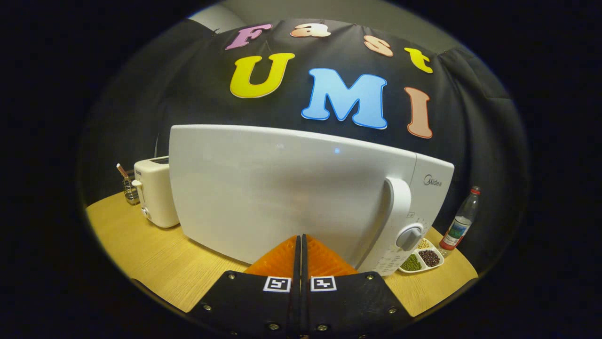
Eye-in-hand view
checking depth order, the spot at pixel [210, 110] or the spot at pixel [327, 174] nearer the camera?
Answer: the spot at pixel [327, 174]
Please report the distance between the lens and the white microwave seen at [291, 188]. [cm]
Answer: about 13.9 cm
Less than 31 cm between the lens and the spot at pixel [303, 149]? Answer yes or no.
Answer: yes
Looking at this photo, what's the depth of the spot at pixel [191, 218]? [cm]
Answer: about 18.1 cm
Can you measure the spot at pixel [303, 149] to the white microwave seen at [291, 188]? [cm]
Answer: about 4.1 cm
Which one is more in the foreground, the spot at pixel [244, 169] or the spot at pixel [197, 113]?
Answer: the spot at pixel [244, 169]
